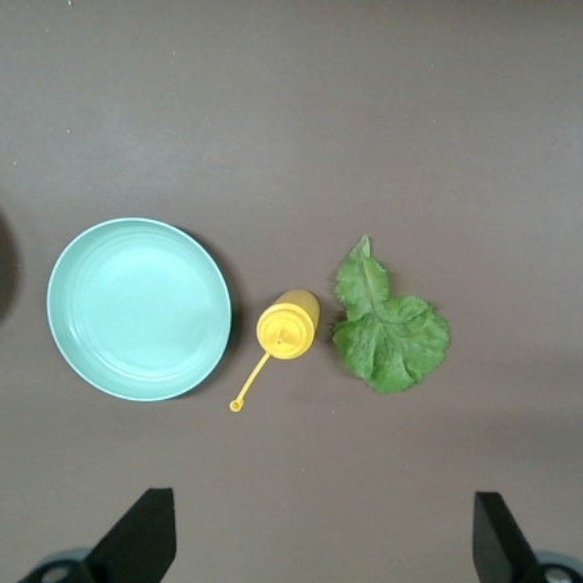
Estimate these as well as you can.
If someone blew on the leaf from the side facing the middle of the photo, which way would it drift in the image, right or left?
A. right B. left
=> A
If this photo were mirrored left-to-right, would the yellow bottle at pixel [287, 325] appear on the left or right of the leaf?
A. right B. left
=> A
